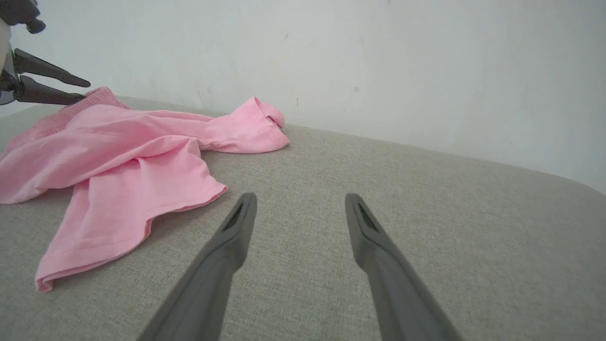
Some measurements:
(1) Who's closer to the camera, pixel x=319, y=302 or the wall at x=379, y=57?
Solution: pixel x=319, y=302
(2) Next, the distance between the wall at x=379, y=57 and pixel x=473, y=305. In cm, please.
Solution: 41.2
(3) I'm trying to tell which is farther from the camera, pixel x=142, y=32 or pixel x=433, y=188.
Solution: pixel x=142, y=32
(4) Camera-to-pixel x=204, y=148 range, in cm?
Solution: 29.9
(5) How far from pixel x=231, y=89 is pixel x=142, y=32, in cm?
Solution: 24.8
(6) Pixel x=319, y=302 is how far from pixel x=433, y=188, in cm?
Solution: 20.1
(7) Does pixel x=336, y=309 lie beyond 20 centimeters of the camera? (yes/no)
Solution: no
